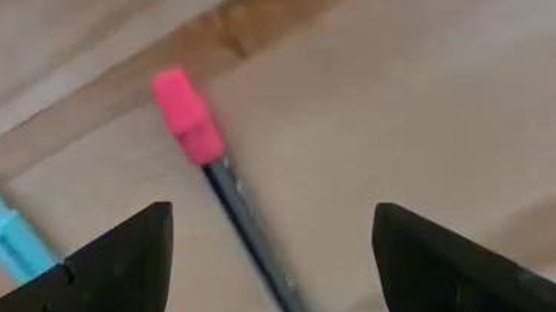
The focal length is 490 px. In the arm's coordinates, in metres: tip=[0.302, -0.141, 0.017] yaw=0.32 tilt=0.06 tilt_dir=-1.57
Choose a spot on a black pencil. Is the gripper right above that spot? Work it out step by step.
Black pencil: at (243, 221)
Spot straight below the gripper: (276, 162)
Gap right in the image ≈ -0.009 m
Gap up in the image ≈ -0.018 m
Image right, in the arm's axes = (cos(yaw), sin(yaw)) = (cos(0.32), sin(0.32)) = (0.949, 0.315)
Image up, in the arm's axes = (-sin(yaw), cos(yaw)) = (-0.315, 0.949)
Move = gap right · image right + gap up · image up = -0.009 · (0.949, 0.315) + (-0.018) · (-0.315, 0.949) = (-0.003, -0.020) m
Goal = tip + move = (0.302, -0.141) + (-0.003, -0.020) = (0.299, -0.161) m
Distance to move = √((-0.003)² + (-0.020)²) = 0.02022 m
Lined up (within 0.02 m)? 0.02022 ≥ 0.02, so no
